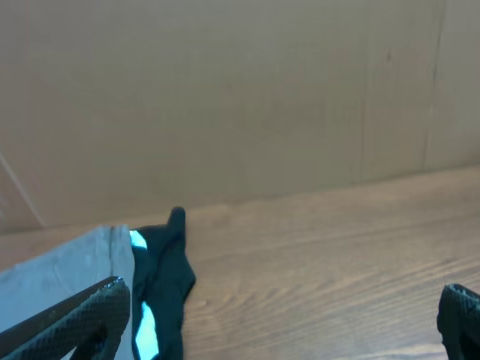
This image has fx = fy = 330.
The TCP must translate sideways to align with the black garment @ (163,274), by 180mm to the left.
The black garment @ (163,274) appears at a camera distance of 474mm.
